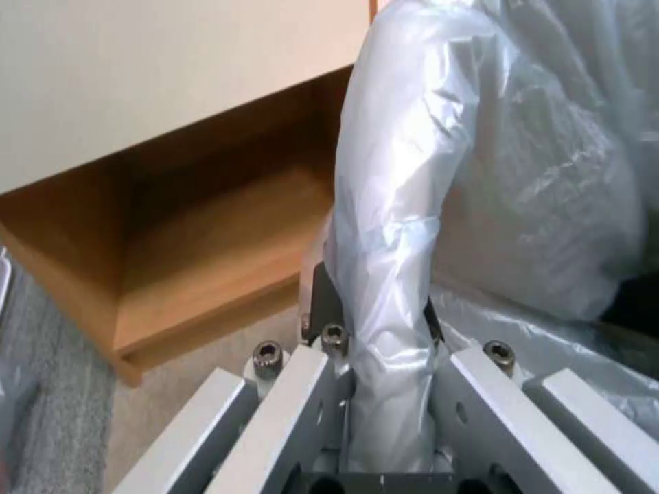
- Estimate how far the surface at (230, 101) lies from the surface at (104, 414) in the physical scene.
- About 40.6cm, straight-line.
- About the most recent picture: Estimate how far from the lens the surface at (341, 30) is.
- 30.1cm.
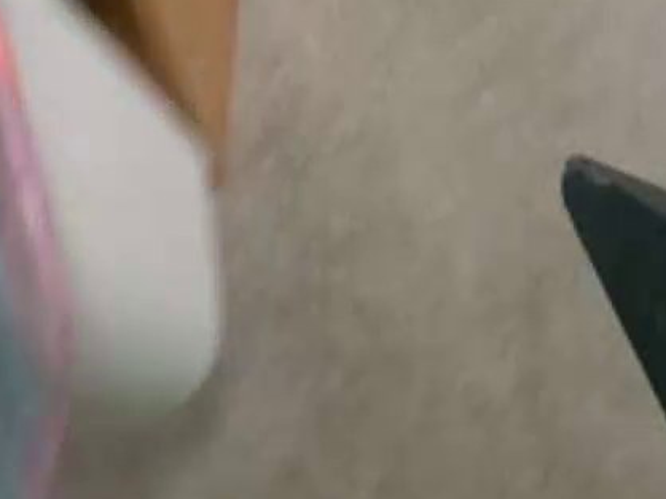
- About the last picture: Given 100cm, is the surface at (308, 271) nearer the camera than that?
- Yes
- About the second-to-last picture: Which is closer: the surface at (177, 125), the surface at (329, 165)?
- The surface at (177, 125) is in front.
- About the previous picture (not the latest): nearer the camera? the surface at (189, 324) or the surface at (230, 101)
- The surface at (230, 101) is the nearer one.
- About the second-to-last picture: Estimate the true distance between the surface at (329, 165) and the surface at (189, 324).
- Just about 30.1cm.
